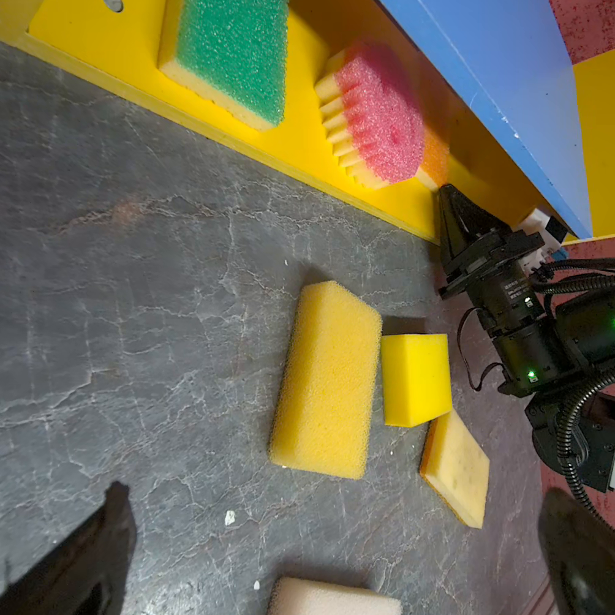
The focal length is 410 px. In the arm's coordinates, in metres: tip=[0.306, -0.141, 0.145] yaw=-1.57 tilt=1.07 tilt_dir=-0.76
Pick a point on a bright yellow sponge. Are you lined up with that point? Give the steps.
Bright yellow sponge: pixel (327, 392)
Where the gripper would land if it went straight down: (83, 456)
Gap right in the picture ≈ 0.129 m
Gap up in the picture ≈ 0.022 m
Picture right, in the arm's axes = (cos(yaw), sin(yaw)) = (cos(-1.57), sin(-1.57)) = (0.001, -1.000)
Picture up, in the arm's axes = (-sin(yaw), cos(yaw)) = (1.000, 0.001)
Move = gap right × picture right + gap up × picture up = 0.129 × (0.001, -1.000) + 0.022 × (1.000, 0.001) = (0.022, -0.129) m
New position = tip + move = (0.306, -0.141) + (0.022, -0.129) = (0.328, -0.270) m
Length of the move = √(0.022² + (-0.129)²) = 0.131 m
Lined up (within 0.02 m)? 0.131 ≥ 0.02, so no
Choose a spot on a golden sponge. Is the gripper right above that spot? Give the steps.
Golden sponge: pixel (454, 468)
Where the gripper would land if it went straight down: (83, 456)
Gap right in the picture ≈ 0.326 m
Gap up in the picture ≈ -0.050 m
Picture right, in the arm's axes = (cos(yaw), sin(yaw)) = (cos(-1.57), sin(-1.57)) = (0.001, -1.000)
Picture up, in the arm's axes = (-sin(yaw), cos(yaw)) = (1.000, 0.001)
Move = gap right × picture right + gap up × picture up = 0.326 × (0.001, -1.000) + (-0.050) × (1.000, 0.001) = (-0.050, -0.326) m
New position = tip + move = (0.306, -0.141) + (-0.050, -0.326) = (0.256, -0.467) m
Length of the move = √((-0.050)² + (-0.326)²) = 0.330 m
Lined up (within 0.02 m)? 0.330 ≥ 0.02, so no
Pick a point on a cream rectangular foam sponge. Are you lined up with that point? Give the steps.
Cream rectangular foam sponge: pixel (319, 614)
Where the gripper would land if it went straight down: (83, 456)
Gap right in the picture ≈ 0.126 m
Gap up in the picture ≈ -0.094 m
Picture right, in the arm's axes = (cos(yaw), sin(yaw)) = (cos(-1.57), sin(-1.57)) = (0.001, -1.000)
Picture up, in the arm's axes = (-sin(yaw), cos(yaw)) = (1.000, 0.001)
Move = gap right × picture right + gap up × picture up = 0.126 × (0.001, -1.000) + (-0.094) × (1.000, 0.001) = (-0.094, -0.126) m
New position = tip + move = (0.306, -0.141) + (-0.094, -0.126) = (0.212, -0.267) m
Length of the move = √((-0.094)² + (-0.126)²) = 0.157 m
Lined up (within 0.02 m)? 0.157 ≥ 0.02, so no
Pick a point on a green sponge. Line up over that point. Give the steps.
Green sponge: pixel (225, 27)
Where the gripper would land if it went straight down: (83, 456)
Gap right in the picture ≈ 0.032 m
Gap up in the picture ≈ 0.202 m
Picture right, in the arm's axes = (cos(yaw), sin(yaw)) = (cos(-1.57), sin(-1.57)) = (0.001, -1.000)
Picture up, in the arm's axes = (-sin(yaw), cos(yaw)) = (1.000, 0.001)
Move = gap right × picture right + gap up × picture up = 0.032 × (0.001, -1.000) + 0.202 × (1.000, 0.001) = (0.202, -0.032) m
New position = tip + move = (0.306, -0.141) + (0.202, -0.032) = (0.508, -0.173) m
Length of the move = √(0.202² + (-0.032)²) = 0.205 m
Lined up already (within 0.02 m)? 0.205 ≥ 0.02, so no
